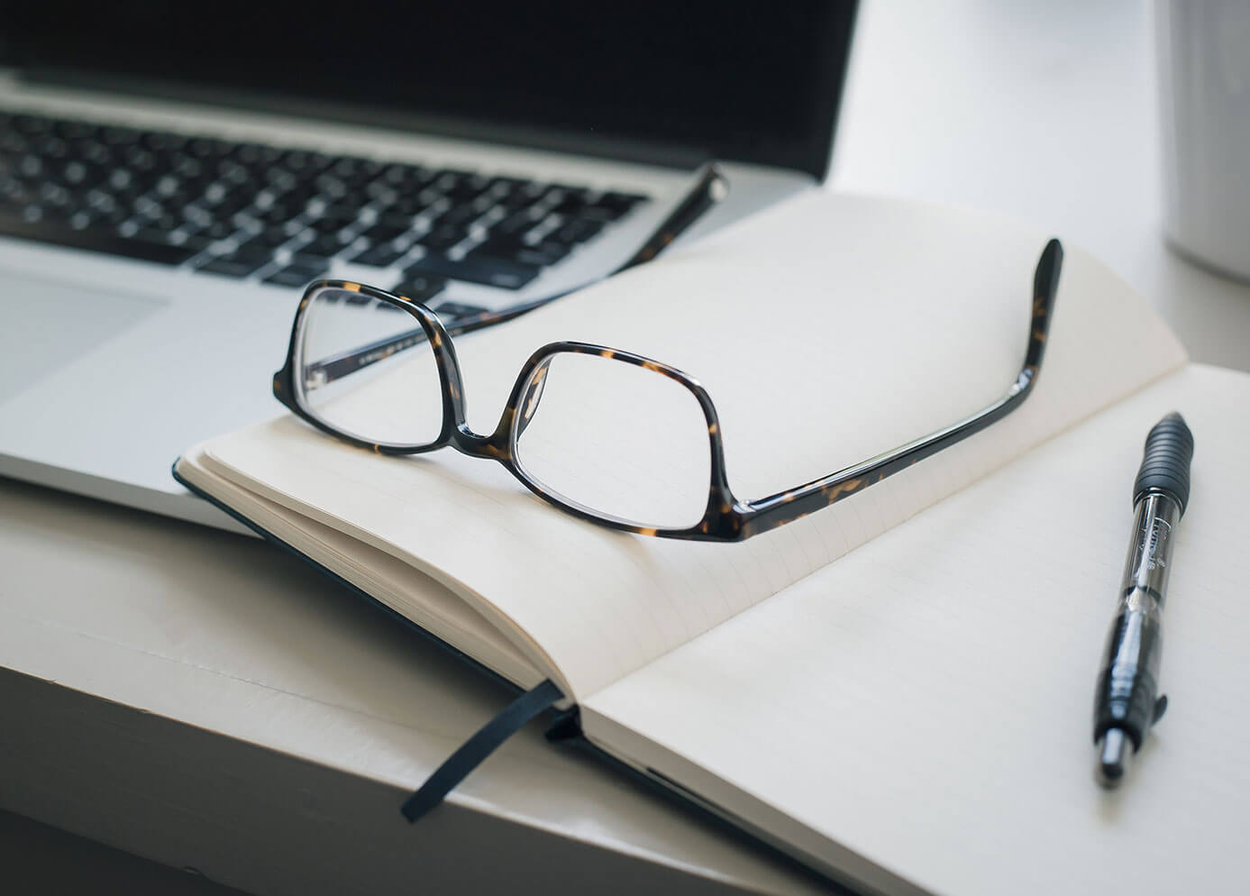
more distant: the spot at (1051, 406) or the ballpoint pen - the spot at (1051, 406)
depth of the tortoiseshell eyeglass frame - 31.2 centimetres
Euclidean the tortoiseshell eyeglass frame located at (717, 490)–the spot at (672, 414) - 3.9 centimetres
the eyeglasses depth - 34.8 centimetres
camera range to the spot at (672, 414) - 34.6 centimetres
